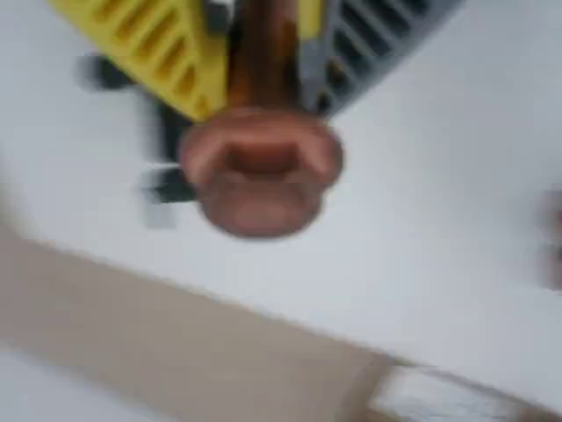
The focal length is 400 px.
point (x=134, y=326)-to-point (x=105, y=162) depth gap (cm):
8.4
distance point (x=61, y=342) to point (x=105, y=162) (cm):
16.8
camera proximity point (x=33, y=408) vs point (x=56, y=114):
point (x=33, y=408)
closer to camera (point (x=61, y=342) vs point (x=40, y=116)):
point (x=61, y=342)
